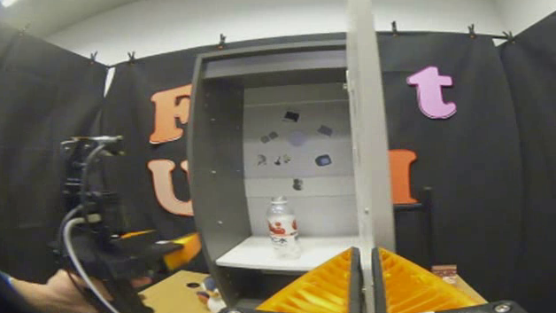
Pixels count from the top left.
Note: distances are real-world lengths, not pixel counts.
* **pixel [468, 108] to pixel [413, 60] straight line:** 34.5 centimetres.
* **depth at pixel [135, 95]:** 129.2 centimetres.
* **measured depth of pixel [552, 178]:** 73.0 centimetres.
* **pixel [260, 91] camera distance:** 98.0 centimetres.
